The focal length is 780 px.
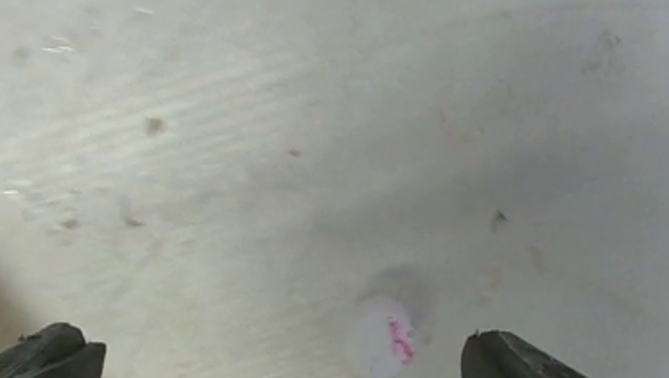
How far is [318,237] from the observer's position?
23.8 cm

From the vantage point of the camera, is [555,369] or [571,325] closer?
[555,369]

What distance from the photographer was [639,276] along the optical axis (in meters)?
0.238

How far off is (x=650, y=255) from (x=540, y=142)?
0.048m

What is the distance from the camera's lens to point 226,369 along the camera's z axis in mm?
242

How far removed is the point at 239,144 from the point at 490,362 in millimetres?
125

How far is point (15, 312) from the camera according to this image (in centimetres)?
24.1

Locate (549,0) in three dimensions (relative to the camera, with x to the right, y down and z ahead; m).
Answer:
(0.061, -0.053, 0.230)

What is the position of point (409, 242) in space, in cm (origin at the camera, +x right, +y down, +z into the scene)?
(2.3, 1.7, 23.8)

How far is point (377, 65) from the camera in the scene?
0.232 m

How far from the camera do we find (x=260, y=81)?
233 millimetres

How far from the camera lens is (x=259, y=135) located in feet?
0.770

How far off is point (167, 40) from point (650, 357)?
0.175 meters

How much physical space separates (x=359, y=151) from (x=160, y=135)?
60mm

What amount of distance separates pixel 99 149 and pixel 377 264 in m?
0.092

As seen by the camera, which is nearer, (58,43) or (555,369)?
(555,369)

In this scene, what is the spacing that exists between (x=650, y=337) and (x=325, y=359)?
0.099 metres

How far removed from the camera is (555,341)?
240mm

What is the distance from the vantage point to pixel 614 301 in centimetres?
23.9

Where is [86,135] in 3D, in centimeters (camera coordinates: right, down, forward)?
(-7.5, -1.6, 23.5)
